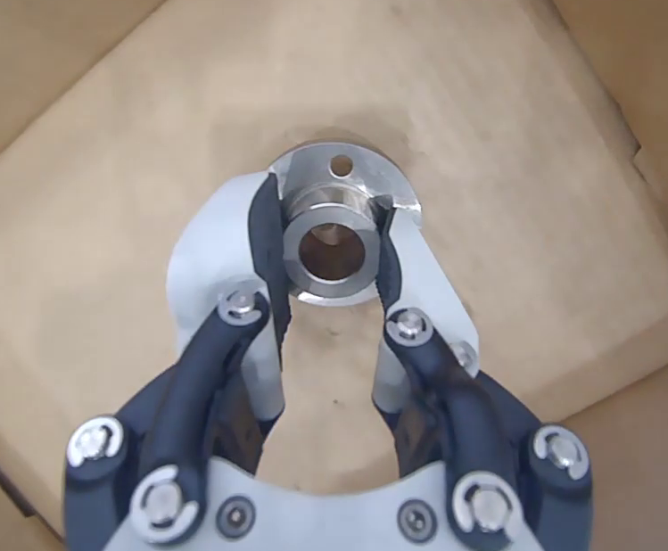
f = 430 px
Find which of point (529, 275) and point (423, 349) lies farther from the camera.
point (529, 275)
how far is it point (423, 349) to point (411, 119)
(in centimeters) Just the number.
8.2
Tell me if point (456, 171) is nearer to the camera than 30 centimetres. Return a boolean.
True
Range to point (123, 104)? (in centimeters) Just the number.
14.4
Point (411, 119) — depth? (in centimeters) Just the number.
13.5
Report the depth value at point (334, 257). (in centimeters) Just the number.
13.7
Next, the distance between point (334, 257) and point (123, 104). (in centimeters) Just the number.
9.4
